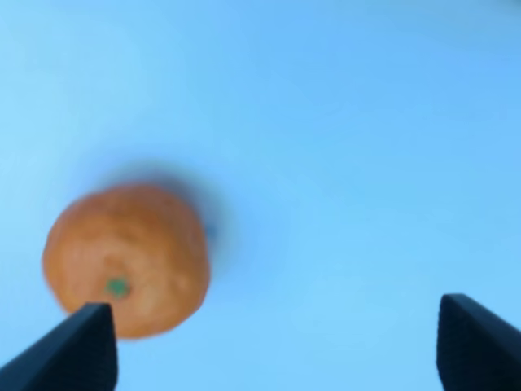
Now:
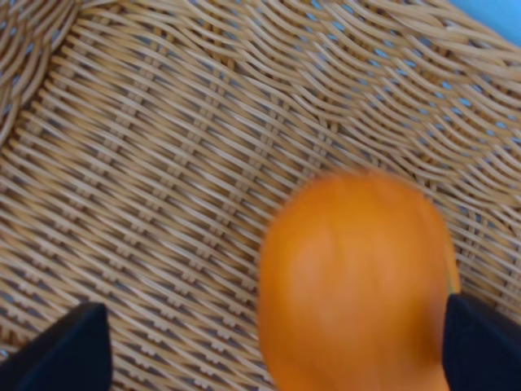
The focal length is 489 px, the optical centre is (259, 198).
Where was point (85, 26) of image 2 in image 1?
out of view
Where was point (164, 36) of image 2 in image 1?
out of view
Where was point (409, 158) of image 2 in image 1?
out of view
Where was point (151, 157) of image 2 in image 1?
out of view
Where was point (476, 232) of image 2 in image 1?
out of view
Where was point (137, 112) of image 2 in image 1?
out of view
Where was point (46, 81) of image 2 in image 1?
out of view
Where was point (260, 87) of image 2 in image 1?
out of view
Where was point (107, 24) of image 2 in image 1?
out of view
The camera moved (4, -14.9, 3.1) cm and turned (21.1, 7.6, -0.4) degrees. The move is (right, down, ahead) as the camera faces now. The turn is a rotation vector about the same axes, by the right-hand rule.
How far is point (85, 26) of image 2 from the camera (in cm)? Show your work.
Match in image 1: out of view, so can't triangulate
Depth ≈ 18.5 cm
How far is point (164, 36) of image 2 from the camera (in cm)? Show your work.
Match in image 1: out of view, so can't triangulate
Depth ≈ 19.0 cm
